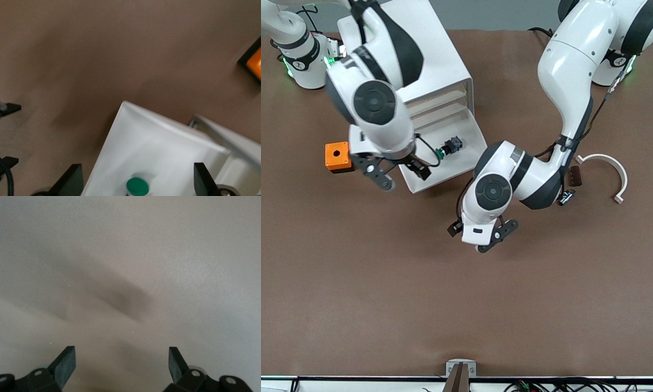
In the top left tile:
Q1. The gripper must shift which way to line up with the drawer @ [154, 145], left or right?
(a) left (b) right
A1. (b) right

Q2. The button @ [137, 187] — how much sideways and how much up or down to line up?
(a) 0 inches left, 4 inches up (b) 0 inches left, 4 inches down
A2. (b) 0 inches left, 4 inches down

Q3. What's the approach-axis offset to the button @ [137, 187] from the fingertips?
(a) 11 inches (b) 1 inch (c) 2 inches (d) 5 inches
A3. (d) 5 inches

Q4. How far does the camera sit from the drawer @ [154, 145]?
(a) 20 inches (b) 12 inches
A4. (b) 12 inches

